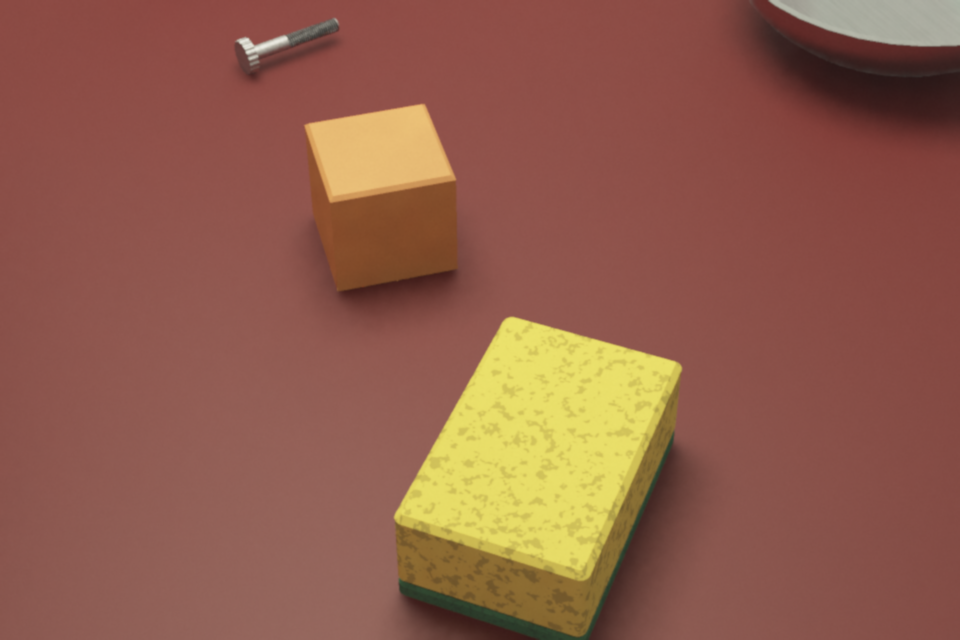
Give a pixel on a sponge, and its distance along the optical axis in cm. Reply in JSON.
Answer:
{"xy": [538, 481], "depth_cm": 50.0}

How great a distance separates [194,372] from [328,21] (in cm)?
19.2

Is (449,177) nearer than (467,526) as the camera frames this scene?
No

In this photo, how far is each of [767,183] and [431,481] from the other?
8.51 inches

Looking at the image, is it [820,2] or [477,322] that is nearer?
[477,322]

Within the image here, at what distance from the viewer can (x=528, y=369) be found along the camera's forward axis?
53.2 centimetres

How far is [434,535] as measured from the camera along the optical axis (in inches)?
19.23

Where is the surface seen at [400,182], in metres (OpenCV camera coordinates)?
(-0.027, -0.046, 0.584)

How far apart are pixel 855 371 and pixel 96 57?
333 millimetres

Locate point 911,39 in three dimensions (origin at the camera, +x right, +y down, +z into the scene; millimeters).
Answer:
(175, -114, 709)

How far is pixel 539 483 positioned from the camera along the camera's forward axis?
0.50m

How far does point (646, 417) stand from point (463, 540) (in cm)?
7.0

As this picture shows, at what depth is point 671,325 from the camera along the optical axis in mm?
596

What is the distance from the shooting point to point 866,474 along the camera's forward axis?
548 mm

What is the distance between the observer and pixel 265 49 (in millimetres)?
697

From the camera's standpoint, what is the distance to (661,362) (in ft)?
1.75

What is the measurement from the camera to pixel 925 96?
0.69 metres

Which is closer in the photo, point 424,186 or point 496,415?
point 496,415
